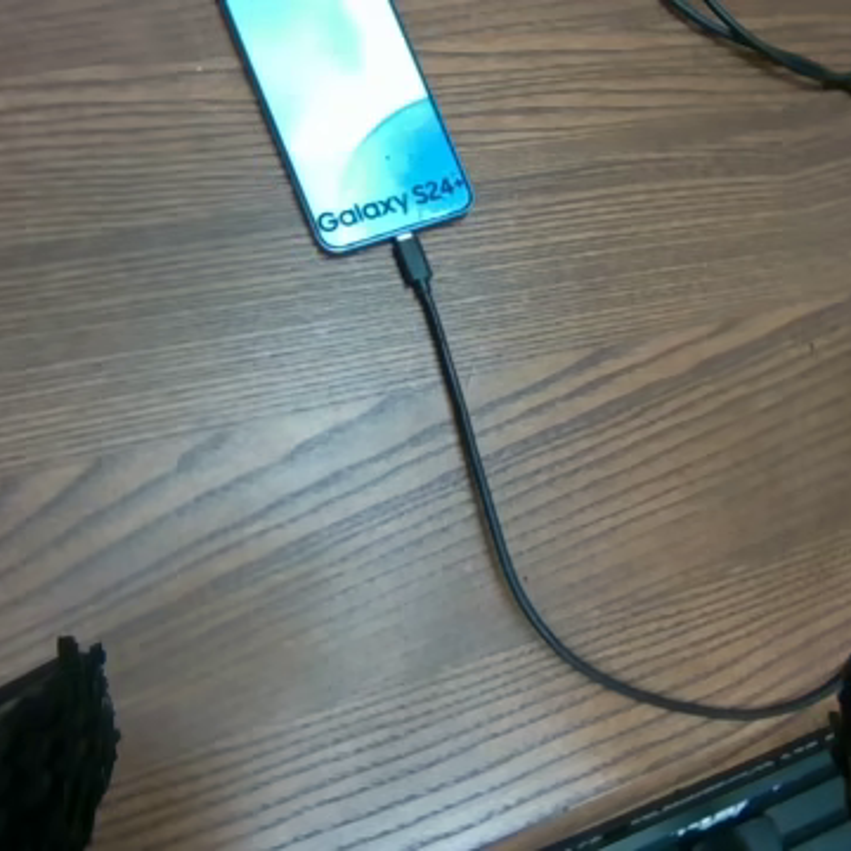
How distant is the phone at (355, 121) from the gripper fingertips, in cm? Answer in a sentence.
The gap from the gripper tips to the phone at (355, 121) is around 30.3 centimeters.
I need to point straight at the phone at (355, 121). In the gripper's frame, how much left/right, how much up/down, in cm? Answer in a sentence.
The in-plane displacement from the gripper axis to the phone at (355, 121) amounts to 5.6 centimeters left and 4.4 centimeters up.
